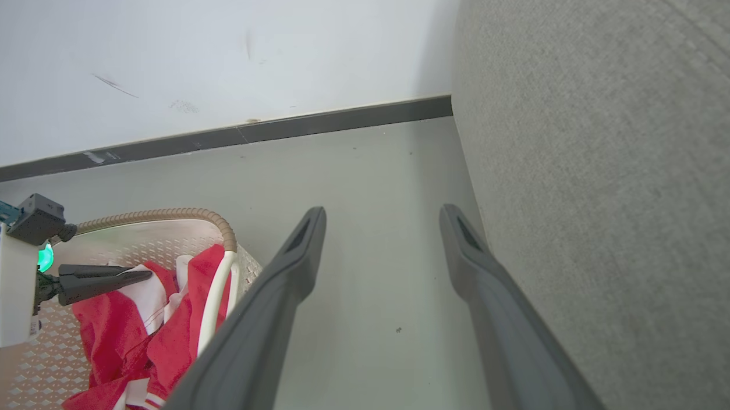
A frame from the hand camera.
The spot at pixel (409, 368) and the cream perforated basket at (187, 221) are 29.9 centimeters apart.
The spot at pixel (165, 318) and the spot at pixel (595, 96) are 44.1 centimeters apart.
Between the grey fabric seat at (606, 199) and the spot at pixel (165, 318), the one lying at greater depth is the spot at pixel (165, 318).
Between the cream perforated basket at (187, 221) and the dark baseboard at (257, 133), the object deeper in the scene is the dark baseboard.
